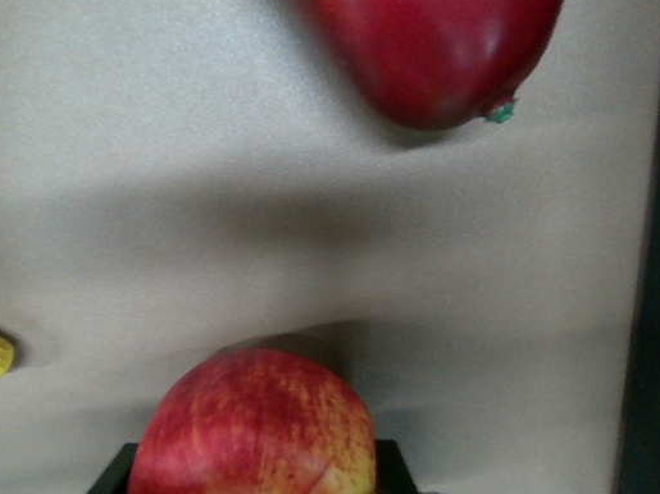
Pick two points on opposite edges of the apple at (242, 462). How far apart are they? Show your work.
Physical size ≈ 6.1 cm
Endpoints: (135, 462), (374, 462)
Apparent size = 374 - 135 = 239 px
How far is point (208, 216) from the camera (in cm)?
15.6
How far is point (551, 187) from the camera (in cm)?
15.7
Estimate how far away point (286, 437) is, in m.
0.120
